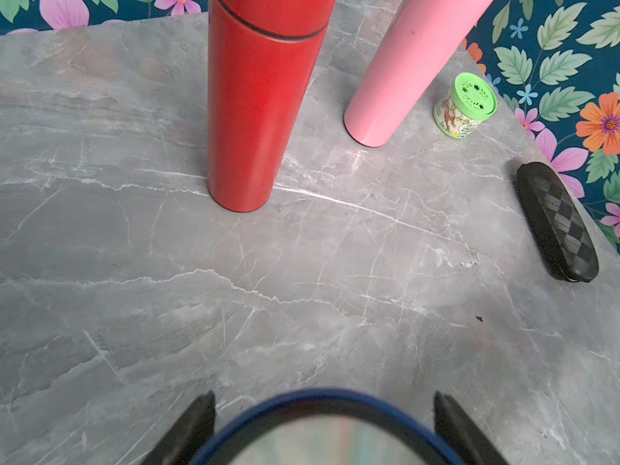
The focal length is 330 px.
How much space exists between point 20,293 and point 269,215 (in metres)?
0.200

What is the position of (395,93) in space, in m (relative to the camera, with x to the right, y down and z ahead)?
(0.088, -0.134, 0.330)

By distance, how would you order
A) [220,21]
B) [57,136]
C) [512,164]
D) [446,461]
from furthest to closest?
[512,164], [57,136], [220,21], [446,461]

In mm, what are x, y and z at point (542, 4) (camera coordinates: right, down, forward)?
(364, -334, 484)

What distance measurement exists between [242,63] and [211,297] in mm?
187

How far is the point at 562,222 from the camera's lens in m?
0.412

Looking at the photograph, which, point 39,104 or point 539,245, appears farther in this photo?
point 539,245

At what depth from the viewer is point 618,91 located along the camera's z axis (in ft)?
1.462

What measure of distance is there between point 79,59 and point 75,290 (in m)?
0.226

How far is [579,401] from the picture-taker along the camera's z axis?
356 mm

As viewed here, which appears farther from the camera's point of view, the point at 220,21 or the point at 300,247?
the point at 300,247

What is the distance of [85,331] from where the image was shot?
0.260m

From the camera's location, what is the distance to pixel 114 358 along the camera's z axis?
0.849ft

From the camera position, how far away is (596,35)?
1.463 ft

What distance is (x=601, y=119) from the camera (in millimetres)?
472

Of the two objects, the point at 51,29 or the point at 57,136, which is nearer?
the point at 57,136

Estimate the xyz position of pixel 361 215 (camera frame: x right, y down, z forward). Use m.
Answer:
(0.059, -0.018, 0.368)

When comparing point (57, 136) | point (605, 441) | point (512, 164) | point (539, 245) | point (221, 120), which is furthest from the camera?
point (512, 164)

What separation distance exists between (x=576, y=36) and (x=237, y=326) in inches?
23.93

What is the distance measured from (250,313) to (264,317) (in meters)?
0.012

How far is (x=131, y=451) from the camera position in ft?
0.791

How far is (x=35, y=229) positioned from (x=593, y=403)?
583mm

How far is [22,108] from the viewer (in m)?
0.311
